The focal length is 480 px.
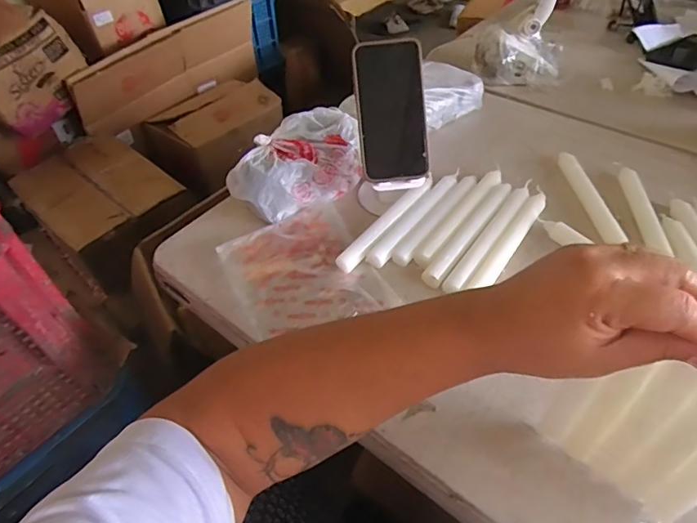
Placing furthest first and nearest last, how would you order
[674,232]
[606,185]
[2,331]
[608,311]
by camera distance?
[606,185]
[674,232]
[2,331]
[608,311]

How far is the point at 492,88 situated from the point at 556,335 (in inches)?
28.34

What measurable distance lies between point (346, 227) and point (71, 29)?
162.5 cm

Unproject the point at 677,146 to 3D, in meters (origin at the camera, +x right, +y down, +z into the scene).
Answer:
(0.500, -0.175, 0.722)

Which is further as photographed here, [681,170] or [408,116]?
[681,170]

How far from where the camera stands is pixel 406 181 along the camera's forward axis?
585 mm

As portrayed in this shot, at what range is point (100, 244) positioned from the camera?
1.18 m

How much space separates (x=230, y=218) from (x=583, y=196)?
1.500ft

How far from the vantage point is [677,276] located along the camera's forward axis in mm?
235

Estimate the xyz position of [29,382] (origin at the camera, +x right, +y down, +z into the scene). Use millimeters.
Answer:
(-369, 140, 553)

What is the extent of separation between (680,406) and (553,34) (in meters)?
0.90

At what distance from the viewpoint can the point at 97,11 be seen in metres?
1.74

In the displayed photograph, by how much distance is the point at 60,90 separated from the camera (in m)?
1.46

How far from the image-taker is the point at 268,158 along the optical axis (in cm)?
61.8

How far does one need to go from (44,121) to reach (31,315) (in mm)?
1238

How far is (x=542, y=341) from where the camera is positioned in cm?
24.9

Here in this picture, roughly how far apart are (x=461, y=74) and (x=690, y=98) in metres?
0.38

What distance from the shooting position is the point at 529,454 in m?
0.41

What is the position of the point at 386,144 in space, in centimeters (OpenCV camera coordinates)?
(4.6, -14.4, 58.6)

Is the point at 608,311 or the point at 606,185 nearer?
the point at 608,311

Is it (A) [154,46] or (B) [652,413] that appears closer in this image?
(B) [652,413]

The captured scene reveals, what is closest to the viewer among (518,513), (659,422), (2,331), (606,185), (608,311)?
(608,311)

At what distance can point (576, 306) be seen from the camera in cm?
23.1
